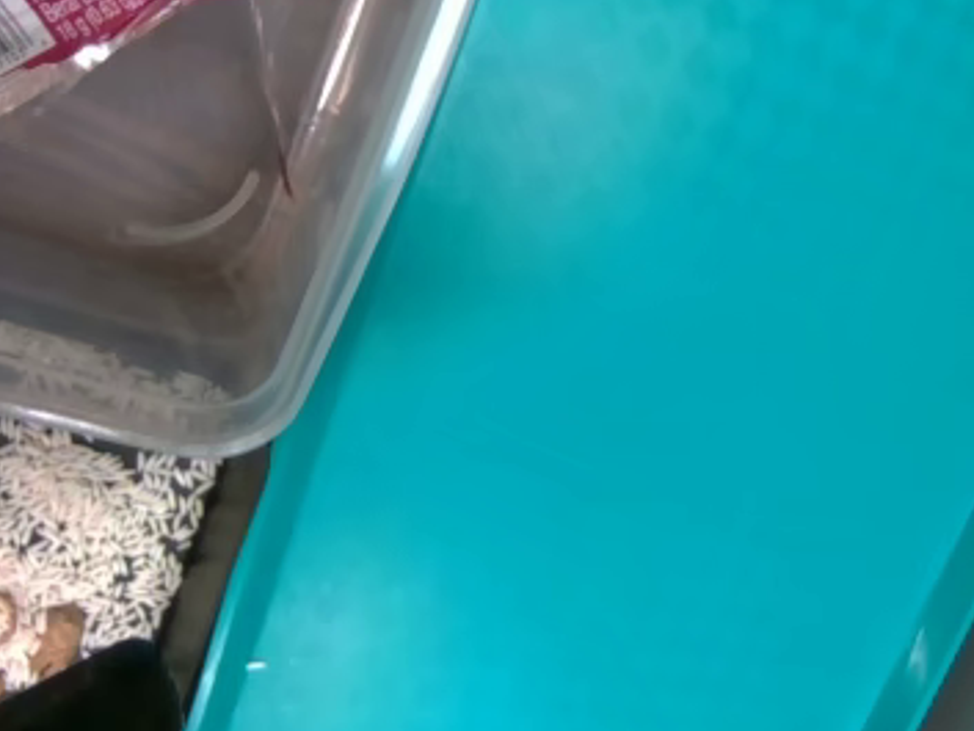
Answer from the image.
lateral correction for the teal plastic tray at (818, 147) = right
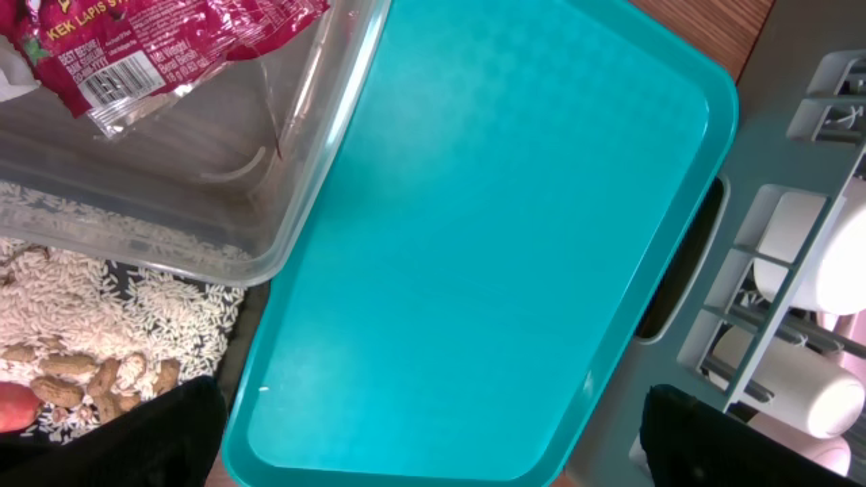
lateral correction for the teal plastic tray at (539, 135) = right
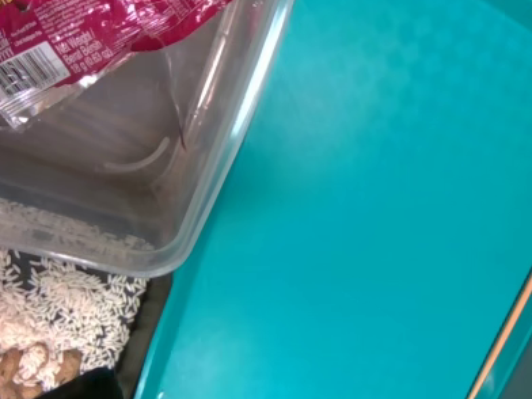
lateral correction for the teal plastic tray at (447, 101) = right
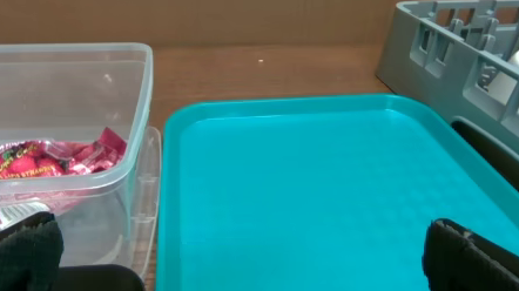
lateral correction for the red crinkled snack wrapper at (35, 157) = left
